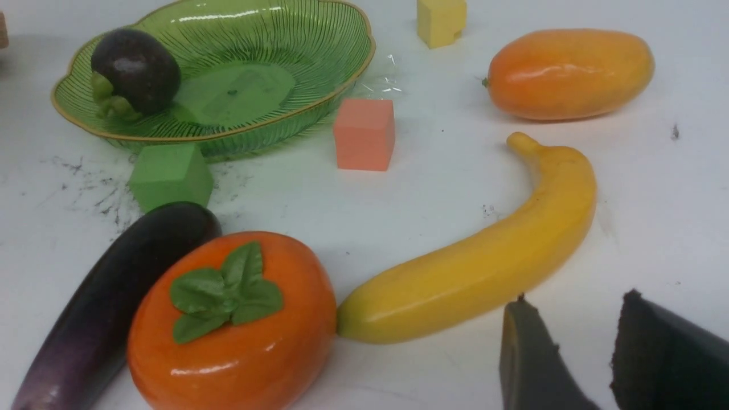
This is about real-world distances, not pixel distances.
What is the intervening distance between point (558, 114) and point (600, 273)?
136 mm

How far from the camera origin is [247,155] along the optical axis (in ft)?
1.251

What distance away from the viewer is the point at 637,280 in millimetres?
275

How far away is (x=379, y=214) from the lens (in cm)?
32.7

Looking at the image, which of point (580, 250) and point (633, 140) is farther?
point (633, 140)

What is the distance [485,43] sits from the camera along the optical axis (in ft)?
1.603

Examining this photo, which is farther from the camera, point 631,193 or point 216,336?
point 631,193

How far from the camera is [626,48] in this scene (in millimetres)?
357

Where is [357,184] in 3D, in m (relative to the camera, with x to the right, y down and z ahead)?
(-0.012, -0.021, 0.350)

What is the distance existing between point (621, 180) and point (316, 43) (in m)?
0.291

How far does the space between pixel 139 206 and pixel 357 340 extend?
18.9 centimetres

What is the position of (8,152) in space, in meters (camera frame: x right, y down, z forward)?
(-0.290, -0.049, 0.409)

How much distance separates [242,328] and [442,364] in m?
0.100

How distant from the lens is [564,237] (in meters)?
0.264

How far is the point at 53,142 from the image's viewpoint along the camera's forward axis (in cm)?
41.5

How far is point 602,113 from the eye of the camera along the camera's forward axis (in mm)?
376

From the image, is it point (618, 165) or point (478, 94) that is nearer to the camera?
point (618, 165)

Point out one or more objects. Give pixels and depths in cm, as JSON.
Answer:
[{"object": "banana", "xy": [484, 267], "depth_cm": 25.1}]
